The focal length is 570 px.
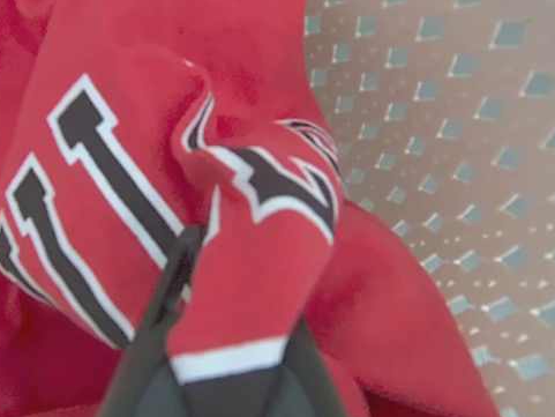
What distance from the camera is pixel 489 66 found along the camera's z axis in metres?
0.131

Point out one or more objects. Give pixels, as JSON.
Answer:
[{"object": "red jersey", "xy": [113, 44]}]

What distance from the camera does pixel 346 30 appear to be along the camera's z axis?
15.0cm

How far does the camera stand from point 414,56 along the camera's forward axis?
0.467 ft

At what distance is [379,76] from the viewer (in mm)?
153

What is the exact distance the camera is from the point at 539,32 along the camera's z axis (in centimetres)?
12.1
